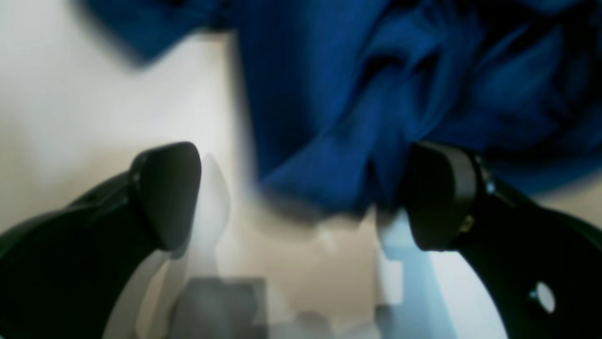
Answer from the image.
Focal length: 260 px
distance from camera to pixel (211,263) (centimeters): 10.7
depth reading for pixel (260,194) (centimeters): 11.2
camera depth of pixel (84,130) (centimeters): 11.6
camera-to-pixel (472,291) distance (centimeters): 11.0
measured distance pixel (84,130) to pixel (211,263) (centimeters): 8.5
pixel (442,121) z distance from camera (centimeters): 10.6
